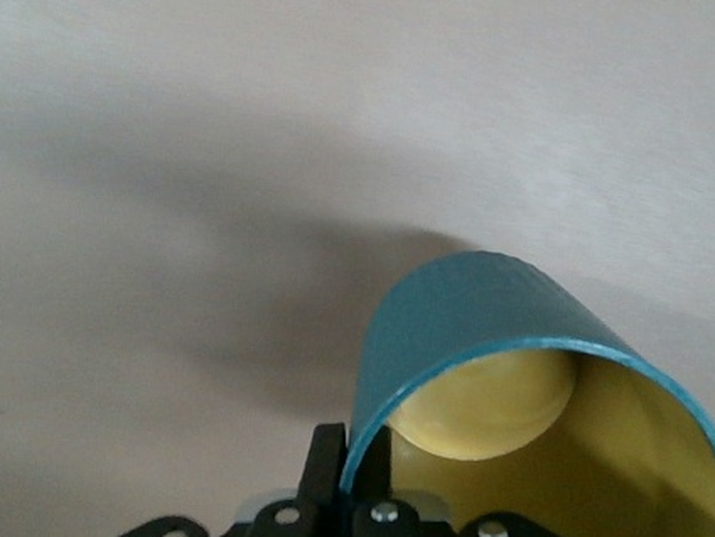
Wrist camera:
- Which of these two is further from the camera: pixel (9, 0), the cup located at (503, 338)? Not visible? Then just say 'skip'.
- Pixel (9, 0).
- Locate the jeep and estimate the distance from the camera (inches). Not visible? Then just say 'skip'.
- skip
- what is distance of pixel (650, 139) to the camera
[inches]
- 9.9 in.
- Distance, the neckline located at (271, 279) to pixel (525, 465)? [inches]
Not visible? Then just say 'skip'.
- skip
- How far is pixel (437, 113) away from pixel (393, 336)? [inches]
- 5.0 in.
